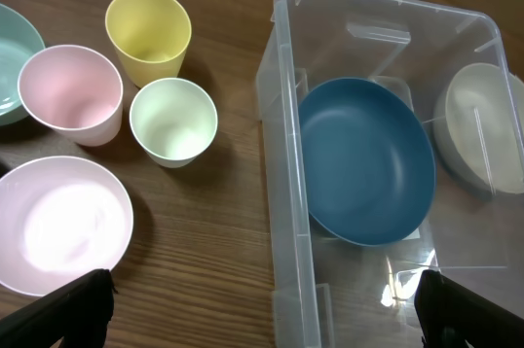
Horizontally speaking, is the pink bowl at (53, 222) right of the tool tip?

Nope.

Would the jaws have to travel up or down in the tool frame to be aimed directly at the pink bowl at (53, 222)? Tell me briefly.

Move down.

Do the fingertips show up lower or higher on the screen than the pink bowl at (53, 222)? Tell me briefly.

The fingertips are lower in the image.

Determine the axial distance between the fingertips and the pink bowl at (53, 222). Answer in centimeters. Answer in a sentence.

The approach depth from the fingertips to the pink bowl at (53, 222) is about 18.1 cm.

